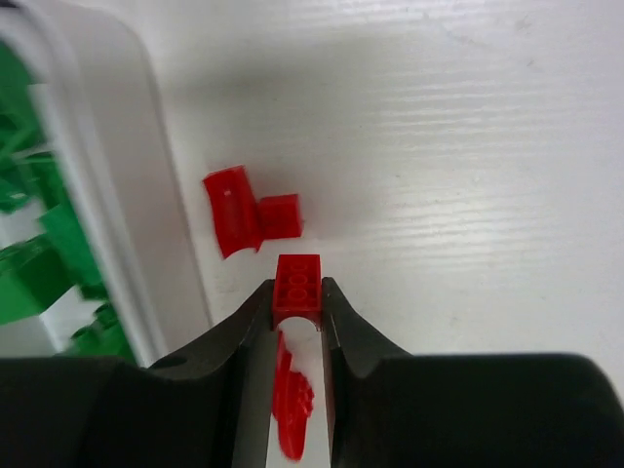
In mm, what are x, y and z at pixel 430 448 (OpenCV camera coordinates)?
(9, 16, 29)

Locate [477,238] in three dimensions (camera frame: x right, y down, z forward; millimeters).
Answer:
(69, 1, 162)

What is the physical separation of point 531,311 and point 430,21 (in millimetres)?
133

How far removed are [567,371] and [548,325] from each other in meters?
0.173

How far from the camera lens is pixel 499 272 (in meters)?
0.169

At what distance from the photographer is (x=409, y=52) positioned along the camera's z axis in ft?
0.435

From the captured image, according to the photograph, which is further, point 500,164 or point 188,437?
point 500,164

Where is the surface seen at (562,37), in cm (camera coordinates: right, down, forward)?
(8.3, -6.6, 12.7)

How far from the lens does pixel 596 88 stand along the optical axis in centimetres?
13.3

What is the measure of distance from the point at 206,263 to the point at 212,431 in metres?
0.132

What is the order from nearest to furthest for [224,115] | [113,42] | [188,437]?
[188,437]
[113,42]
[224,115]

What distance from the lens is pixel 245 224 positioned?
6.08 inches

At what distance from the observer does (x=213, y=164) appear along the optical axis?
156mm

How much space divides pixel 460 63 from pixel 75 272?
6.54 inches

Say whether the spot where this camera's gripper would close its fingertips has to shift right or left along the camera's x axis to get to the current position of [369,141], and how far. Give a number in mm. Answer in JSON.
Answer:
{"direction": "right", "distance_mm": 26}

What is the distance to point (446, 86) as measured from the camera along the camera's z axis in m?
0.136

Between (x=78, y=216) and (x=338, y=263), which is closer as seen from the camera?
(x=78, y=216)

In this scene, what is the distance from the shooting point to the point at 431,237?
0.537 ft

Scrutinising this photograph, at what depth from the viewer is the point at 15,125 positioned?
12.1 cm

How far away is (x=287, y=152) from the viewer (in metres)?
0.151

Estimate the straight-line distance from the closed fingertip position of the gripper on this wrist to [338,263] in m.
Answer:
0.030

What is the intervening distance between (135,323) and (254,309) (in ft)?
0.184

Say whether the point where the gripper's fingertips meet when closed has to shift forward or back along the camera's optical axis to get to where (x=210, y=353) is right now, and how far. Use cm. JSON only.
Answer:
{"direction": "back", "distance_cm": 7.1}

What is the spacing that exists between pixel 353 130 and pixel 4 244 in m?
0.163

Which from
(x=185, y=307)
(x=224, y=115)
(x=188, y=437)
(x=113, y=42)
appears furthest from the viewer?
(x=185, y=307)

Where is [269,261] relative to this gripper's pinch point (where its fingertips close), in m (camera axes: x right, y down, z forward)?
(-0.015, -0.008, 0.026)

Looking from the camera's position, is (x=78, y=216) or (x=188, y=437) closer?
(x=188, y=437)
